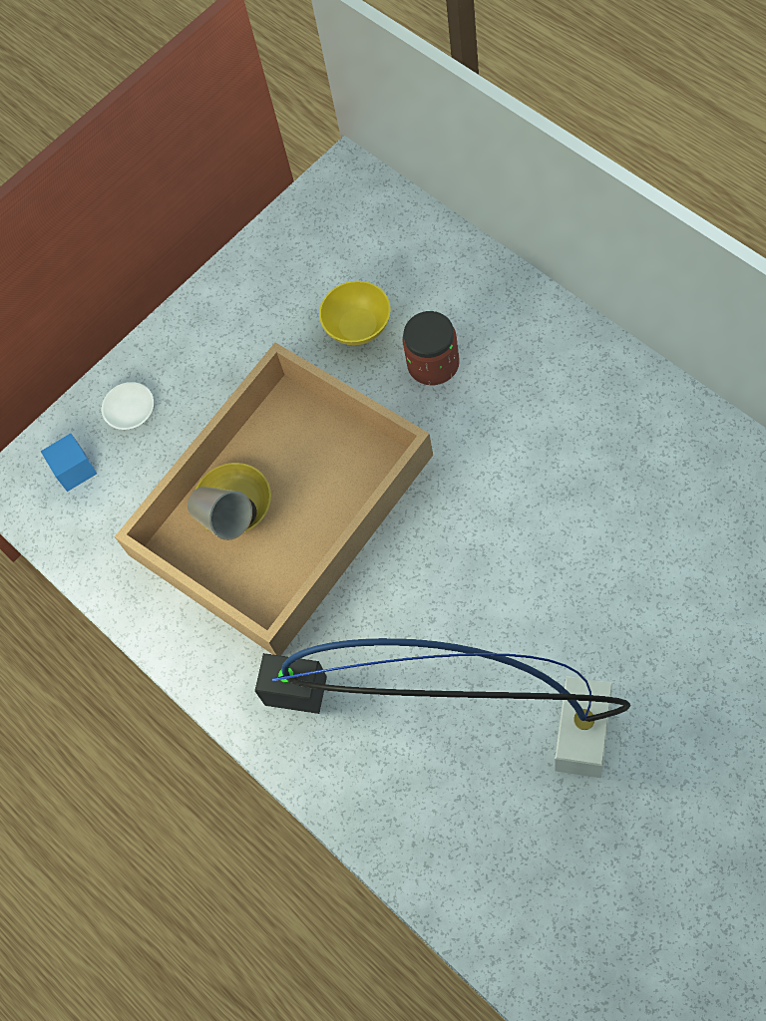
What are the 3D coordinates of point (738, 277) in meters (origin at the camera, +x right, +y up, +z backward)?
(0.478, 0.313, -1.808)

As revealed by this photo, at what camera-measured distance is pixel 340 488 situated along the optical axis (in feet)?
6.874

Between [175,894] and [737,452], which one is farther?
[175,894]

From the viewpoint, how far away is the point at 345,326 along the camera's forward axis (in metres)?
2.212

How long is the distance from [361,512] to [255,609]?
0.219 meters

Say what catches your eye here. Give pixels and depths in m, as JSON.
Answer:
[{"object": "jar", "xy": [431, 348], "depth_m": 2.067}]

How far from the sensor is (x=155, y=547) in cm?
209.0

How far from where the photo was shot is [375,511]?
6.618ft

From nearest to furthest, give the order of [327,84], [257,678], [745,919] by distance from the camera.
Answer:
[745,919] < [257,678] < [327,84]

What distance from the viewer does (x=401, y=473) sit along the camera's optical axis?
202.4cm

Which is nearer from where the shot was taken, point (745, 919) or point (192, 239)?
point (745, 919)

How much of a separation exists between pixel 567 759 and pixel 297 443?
66.9 cm

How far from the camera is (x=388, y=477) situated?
79.27 inches

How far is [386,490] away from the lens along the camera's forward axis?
6.586ft

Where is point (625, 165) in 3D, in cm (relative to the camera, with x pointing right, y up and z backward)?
(55.9, 79.5, -309.7)

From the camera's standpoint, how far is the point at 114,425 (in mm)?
2171

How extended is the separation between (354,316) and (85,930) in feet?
4.144

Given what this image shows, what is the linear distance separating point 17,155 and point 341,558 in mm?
1823
